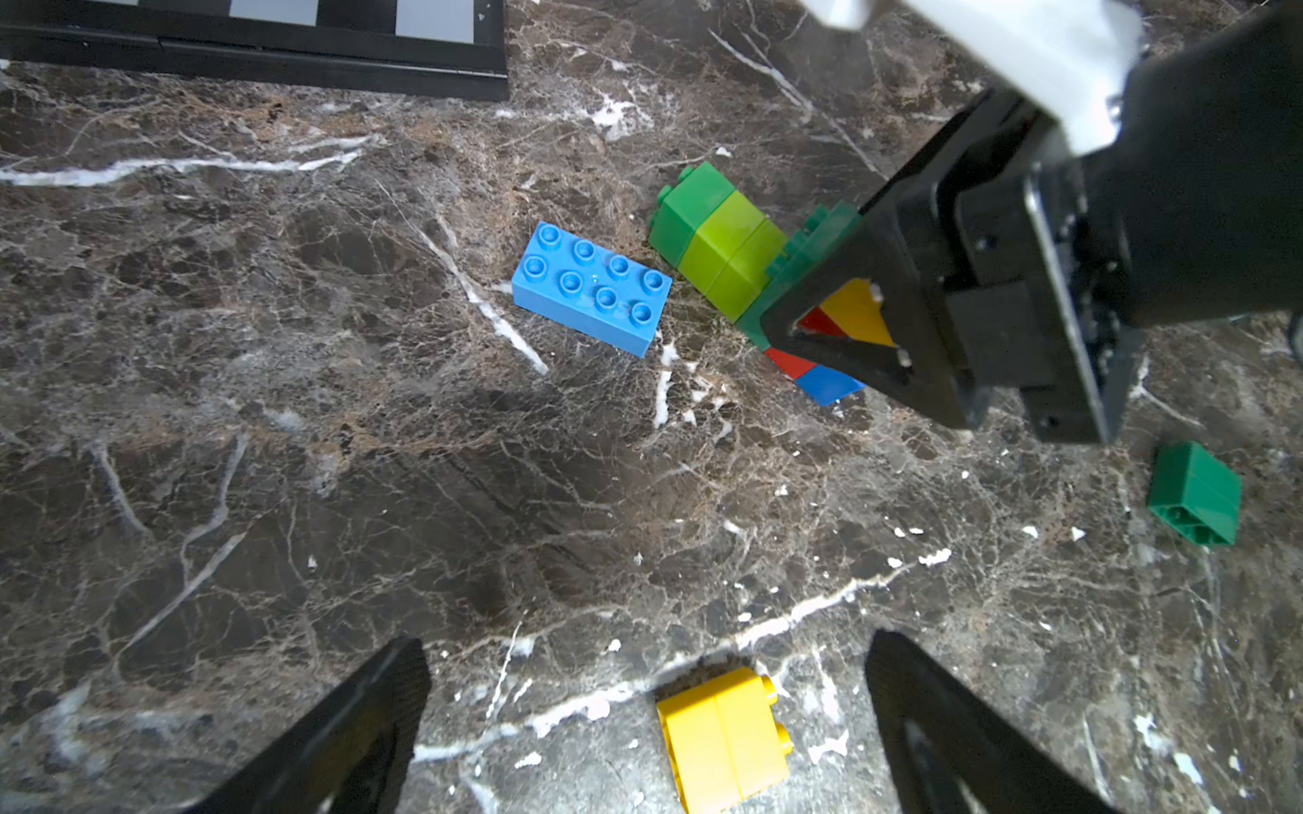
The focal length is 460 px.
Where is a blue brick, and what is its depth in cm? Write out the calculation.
Position in the image: (577, 283)
Edges: (522, 259), (659, 320)
Span in the image = sqrt((659 - 522)^2 + (320 - 259)^2) = 150 px
Real span: about 6.1 cm
Distance from the camera = focal length * real span / span in the image = 460 * 6.1 / 150 = 18.7 cm
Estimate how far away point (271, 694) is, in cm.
15.3
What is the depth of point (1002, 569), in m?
0.22
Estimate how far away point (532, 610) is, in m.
0.17
